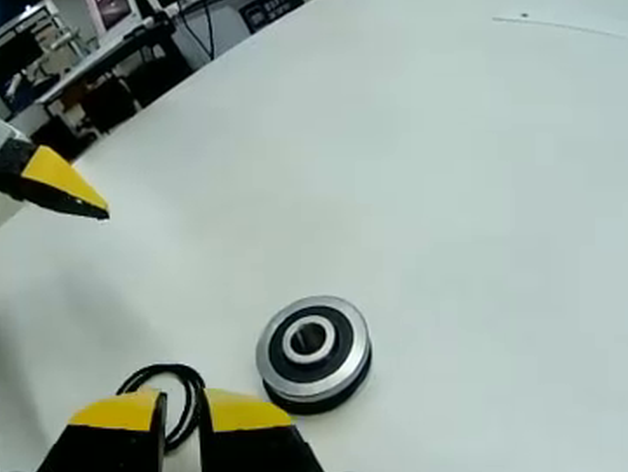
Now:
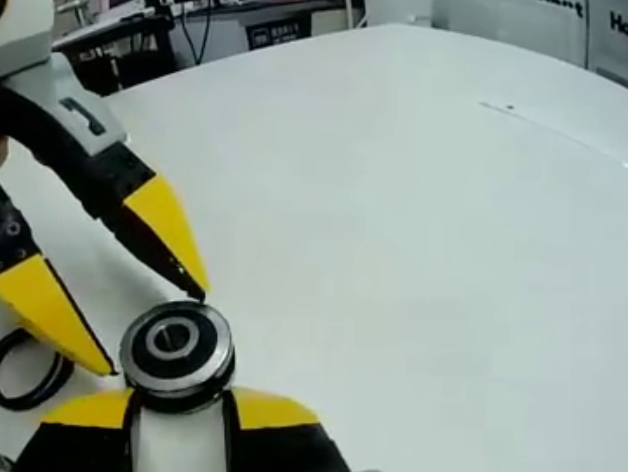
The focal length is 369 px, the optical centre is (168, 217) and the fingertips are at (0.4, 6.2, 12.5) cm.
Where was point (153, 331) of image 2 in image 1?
[288, 335]
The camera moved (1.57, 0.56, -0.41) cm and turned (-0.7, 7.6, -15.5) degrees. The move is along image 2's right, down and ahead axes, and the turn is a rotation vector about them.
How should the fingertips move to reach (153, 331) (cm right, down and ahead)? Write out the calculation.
In image 1: (288, 335)
Lens distortion: too large to triangulate
Depth: about 13.1 cm
Right of the camera: about -0.5 cm
Down from the camera: about 4.2 cm
Offset = (right, down, depth) - fingertips = (-0.5, 4.2, 13.1) - (0.4, 6.2, 12.5) = (-0.9, -2.0, 0.6) cm
Would closing now pinch that exact spot? no
